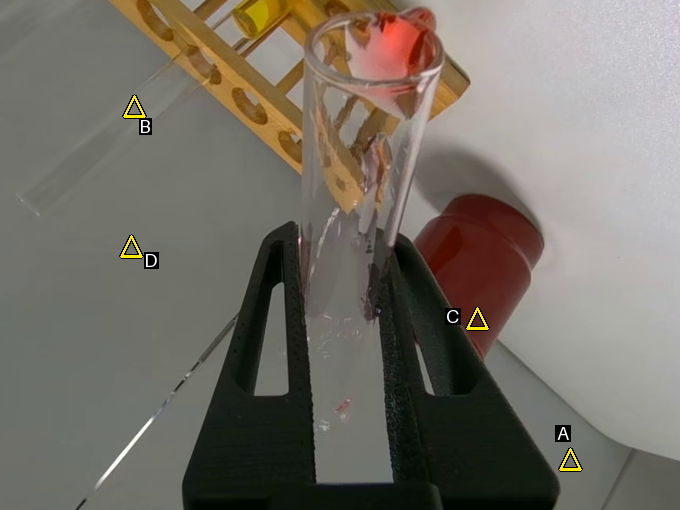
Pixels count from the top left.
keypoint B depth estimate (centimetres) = 41.9
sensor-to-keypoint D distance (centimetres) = 40.9
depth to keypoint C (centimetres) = 30.1
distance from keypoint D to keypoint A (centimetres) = 48.2
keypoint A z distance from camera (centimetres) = 53.2
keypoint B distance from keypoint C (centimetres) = 32.9
